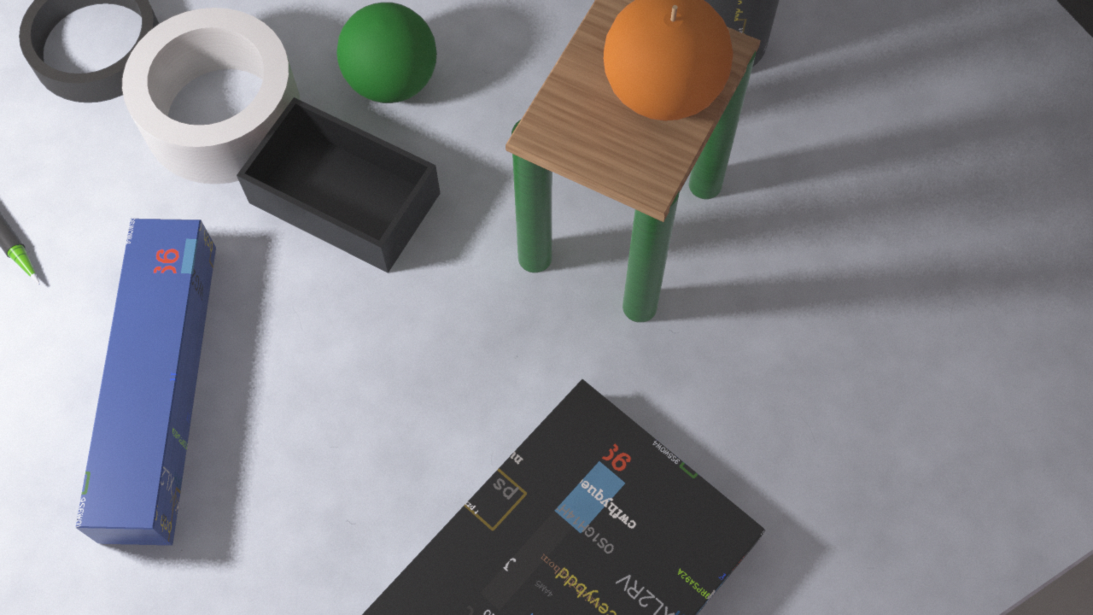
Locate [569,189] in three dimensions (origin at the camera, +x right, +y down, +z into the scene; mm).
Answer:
(16, -79, 840)

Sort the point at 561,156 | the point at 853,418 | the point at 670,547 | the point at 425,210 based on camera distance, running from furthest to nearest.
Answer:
the point at 425,210 > the point at 853,418 > the point at 670,547 > the point at 561,156

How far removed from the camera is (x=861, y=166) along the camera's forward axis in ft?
2.78

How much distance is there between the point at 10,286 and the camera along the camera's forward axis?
812mm

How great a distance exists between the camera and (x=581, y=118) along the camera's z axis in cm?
68.3

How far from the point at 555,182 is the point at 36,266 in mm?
344

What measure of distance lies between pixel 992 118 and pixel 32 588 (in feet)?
2.25

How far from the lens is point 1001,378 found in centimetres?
78.5

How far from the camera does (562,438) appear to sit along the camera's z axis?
74.6cm

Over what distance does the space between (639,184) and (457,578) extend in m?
0.24

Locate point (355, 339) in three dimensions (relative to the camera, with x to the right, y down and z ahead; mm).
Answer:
(-121, 20, 797)

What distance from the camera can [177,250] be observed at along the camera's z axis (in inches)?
30.59

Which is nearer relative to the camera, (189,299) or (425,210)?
(189,299)

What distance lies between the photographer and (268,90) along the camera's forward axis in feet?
2.67

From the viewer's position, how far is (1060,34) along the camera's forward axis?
35.01 inches

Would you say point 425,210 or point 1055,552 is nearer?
point 1055,552

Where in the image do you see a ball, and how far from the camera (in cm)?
(387, 52), 81.2 cm

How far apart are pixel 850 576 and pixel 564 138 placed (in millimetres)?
305
